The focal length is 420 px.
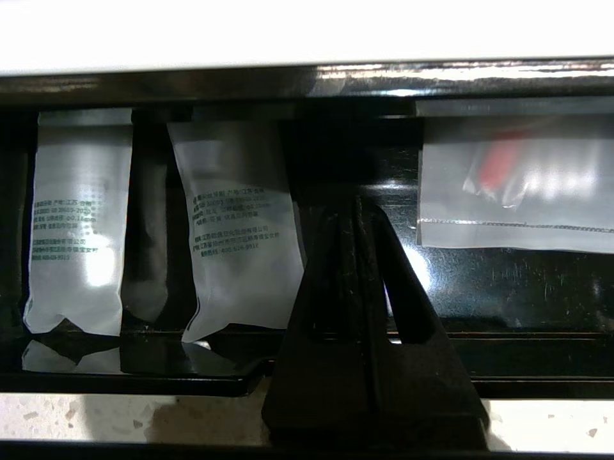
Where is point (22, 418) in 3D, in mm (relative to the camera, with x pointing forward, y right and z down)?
(146, -99, 66)

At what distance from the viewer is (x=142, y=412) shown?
5.64 inches

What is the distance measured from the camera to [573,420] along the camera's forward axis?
0.135 meters

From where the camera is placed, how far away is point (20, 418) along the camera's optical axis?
5.74 inches

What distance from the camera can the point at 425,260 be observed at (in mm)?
134

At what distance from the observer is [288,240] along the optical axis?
0.135 metres

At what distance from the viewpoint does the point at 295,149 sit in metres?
0.134

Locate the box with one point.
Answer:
[317, 84]

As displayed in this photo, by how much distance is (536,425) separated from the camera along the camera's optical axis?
0.137 metres

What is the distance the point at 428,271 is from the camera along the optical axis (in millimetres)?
134
